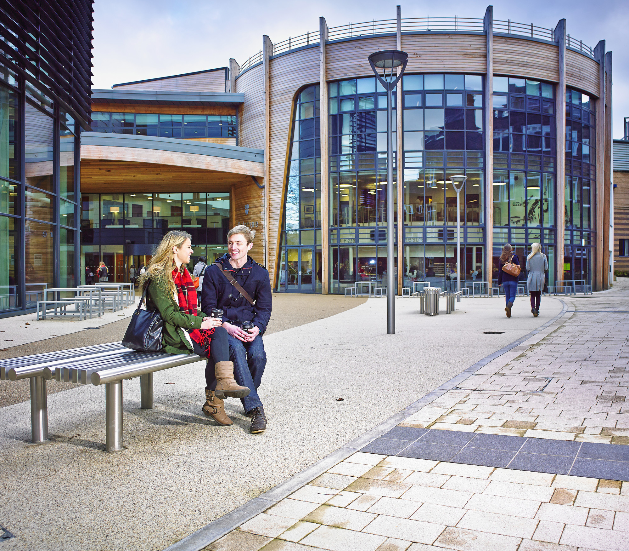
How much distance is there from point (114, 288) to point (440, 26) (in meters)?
22.2

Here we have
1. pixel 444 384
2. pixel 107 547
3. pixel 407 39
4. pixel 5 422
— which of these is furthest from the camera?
pixel 407 39

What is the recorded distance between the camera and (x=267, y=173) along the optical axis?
3017 centimetres

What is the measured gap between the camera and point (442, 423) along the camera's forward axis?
14.9ft

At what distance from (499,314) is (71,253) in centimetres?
1383

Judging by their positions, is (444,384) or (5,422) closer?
(5,422)

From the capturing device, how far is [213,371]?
15.7ft

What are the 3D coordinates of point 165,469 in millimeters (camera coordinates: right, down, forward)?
(-992, 1285, 3635)

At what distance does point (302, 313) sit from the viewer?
658 inches

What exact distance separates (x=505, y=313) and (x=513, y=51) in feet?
57.4

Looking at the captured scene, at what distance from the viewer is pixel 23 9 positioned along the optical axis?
13.6 metres

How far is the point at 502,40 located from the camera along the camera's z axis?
27250mm

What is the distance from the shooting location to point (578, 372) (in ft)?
21.5

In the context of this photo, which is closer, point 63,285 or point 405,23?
point 63,285

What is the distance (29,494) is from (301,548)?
1.79 m

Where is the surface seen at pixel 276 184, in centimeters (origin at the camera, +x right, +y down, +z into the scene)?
(-208, -497, 2995)

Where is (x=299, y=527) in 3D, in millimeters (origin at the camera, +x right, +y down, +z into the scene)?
(-74, 1256, 2736)

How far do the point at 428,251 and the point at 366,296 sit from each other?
391 cm

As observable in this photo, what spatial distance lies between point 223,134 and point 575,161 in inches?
800

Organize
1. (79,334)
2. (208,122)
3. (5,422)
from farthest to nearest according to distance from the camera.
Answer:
(208,122)
(79,334)
(5,422)

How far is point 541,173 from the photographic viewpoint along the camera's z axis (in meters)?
28.7

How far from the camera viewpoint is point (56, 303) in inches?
556

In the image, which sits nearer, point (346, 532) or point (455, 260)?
point (346, 532)
